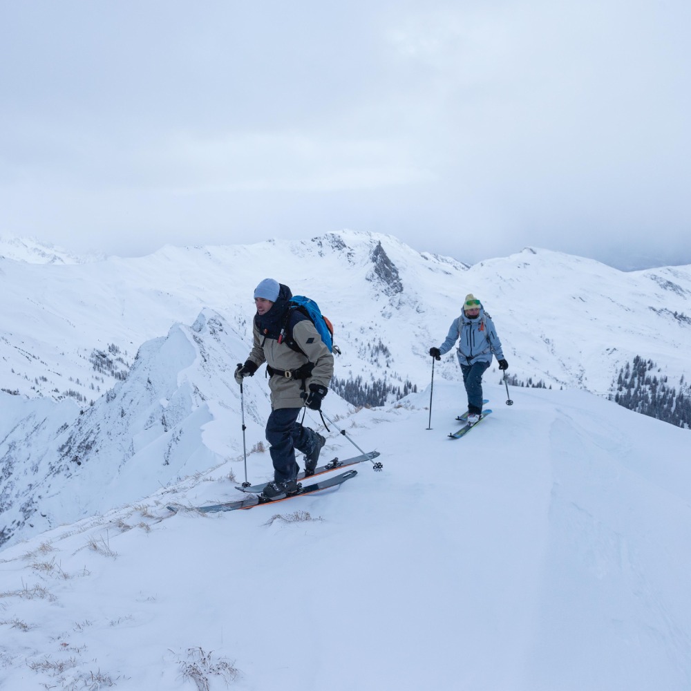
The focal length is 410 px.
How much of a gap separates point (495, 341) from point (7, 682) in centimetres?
1029

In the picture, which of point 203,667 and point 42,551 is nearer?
point 203,667

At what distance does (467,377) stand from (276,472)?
620 cm

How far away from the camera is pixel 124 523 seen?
21.3 ft

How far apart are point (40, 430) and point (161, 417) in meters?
24.5

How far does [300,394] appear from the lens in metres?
6.58

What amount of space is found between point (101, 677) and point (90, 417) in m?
36.6

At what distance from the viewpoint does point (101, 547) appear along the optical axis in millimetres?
5309

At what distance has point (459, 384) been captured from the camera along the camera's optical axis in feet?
59.4

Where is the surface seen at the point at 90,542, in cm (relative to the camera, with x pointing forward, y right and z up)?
(555, -342, -263)

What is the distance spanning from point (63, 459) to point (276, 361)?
34.1 meters

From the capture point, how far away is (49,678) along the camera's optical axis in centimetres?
273

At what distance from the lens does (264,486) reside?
24.7ft

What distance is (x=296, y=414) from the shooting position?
6809 mm

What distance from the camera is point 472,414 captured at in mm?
11000

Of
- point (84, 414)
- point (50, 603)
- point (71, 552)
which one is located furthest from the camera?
point (84, 414)

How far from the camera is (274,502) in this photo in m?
6.71

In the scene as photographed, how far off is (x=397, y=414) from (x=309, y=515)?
27.0ft

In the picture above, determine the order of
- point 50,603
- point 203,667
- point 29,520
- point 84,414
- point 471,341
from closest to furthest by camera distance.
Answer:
1. point 203,667
2. point 50,603
3. point 471,341
4. point 29,520
5. point 84,414

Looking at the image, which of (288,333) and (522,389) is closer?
(288,333)

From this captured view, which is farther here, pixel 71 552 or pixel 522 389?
pixel 522 389

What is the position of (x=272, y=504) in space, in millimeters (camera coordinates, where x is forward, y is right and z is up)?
(6625, -1165, -2545)

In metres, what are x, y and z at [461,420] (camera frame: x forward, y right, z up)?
(11.04, 3.10, -2.00)
